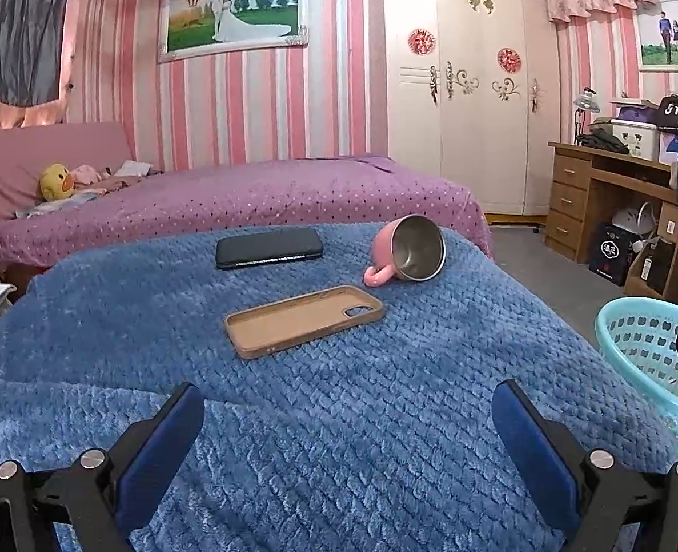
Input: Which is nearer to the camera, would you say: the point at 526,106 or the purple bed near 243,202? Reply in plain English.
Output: Pretty sure it's the purple bed near 243,202.
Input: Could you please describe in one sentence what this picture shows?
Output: A two-jawed gripper faces a blue textured blanket holding a tipped pink mug, a tan phone case and a flat black object, in a bedroom with striped pink walls.
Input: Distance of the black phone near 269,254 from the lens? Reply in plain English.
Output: About 19.0 in.
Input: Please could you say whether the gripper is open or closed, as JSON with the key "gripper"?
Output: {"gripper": "open"}
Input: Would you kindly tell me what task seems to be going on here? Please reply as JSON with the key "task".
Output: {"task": "apparently handling or tidying small items on a blue blanket; the exact goal is not clear"}
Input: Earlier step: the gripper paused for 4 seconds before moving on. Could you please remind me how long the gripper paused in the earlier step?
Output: 4 seconds
